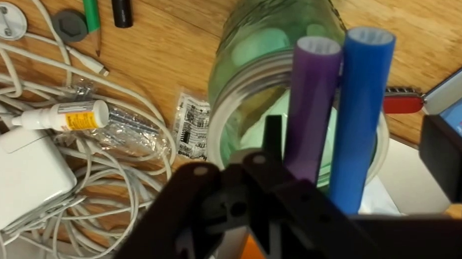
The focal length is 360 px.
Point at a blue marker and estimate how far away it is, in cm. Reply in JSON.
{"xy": [362, 103], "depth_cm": 13.4}
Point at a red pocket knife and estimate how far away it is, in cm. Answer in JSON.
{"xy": [404, 103], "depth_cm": 33.9}
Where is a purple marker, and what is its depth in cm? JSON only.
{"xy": [311, 103], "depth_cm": 13.3}
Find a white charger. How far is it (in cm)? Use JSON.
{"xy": [17, 180], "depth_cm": 31.6}
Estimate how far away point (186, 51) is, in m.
0.32
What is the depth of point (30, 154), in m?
0.32
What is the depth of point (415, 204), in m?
0.41
